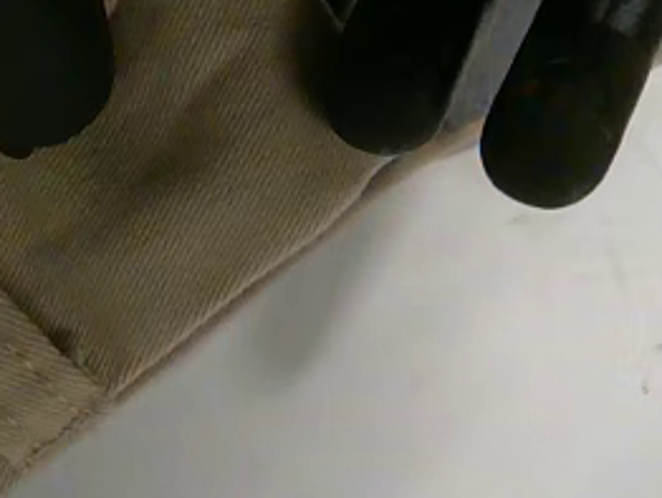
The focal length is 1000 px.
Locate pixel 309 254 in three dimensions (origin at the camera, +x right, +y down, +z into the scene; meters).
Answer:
(-0.004, 0.001, 0.184)

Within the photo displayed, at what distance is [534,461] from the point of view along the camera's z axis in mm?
197

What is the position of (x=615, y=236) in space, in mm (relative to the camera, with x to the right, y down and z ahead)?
(63, -3, 230)

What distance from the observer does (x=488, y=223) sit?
0.691 feet

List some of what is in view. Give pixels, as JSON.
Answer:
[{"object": "waistband", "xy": [152, 160]}]

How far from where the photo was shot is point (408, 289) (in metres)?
0.194

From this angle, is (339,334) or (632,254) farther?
(632,254)

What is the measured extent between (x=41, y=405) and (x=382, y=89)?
0.055 meters

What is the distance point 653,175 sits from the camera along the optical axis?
0.245 m

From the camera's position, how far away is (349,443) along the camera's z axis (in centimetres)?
17.6

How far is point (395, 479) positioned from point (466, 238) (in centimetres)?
5.3

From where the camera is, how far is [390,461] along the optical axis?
17.9cm

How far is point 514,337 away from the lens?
0.204m

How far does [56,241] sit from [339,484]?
77mm

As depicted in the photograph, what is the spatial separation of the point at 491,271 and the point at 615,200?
45mm

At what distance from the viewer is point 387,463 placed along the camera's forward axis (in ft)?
0.587
